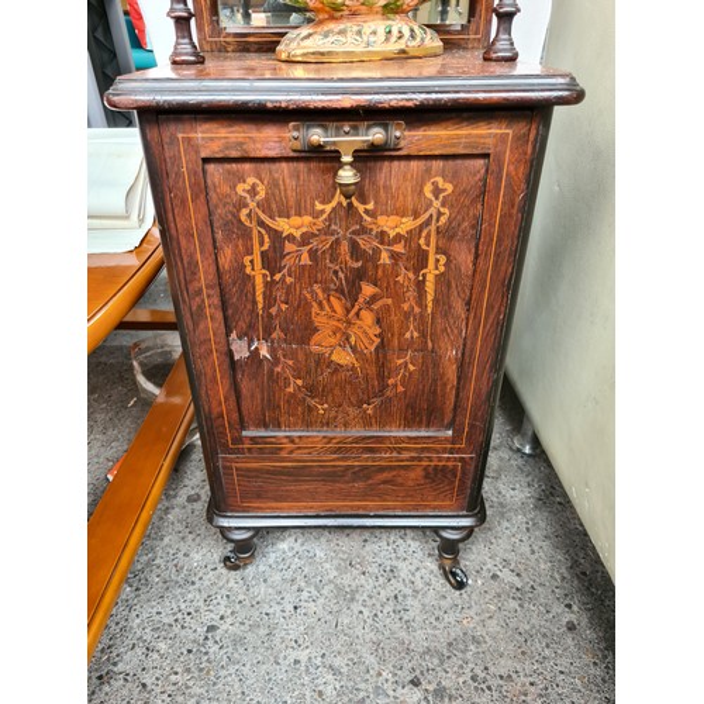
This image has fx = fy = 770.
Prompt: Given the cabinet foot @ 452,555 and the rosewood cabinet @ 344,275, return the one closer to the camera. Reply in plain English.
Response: Measured from the camera, the closer of the cabinet foot @ 452,555 and the rosewood cabinet @ 344,275 is the rosewood cabinet.

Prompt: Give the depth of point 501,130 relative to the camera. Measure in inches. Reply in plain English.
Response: The camera is separated from point 501,130 by 32.3 inches.

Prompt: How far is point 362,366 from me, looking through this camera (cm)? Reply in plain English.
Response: Measured from the camera, point 362,366 is 97.1 centimetres away.

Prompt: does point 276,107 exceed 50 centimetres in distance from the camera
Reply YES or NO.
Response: YES

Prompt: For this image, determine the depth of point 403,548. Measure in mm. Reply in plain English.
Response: From the viewpoint of this photo, point 403,548 is 1235 millimetres away.

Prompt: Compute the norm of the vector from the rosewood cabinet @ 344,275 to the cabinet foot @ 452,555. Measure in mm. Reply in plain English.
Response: A straight line from the rosewood cabinet @ 344,275 to the cabinet foot @ 452,555 would be 493 millimetres long.

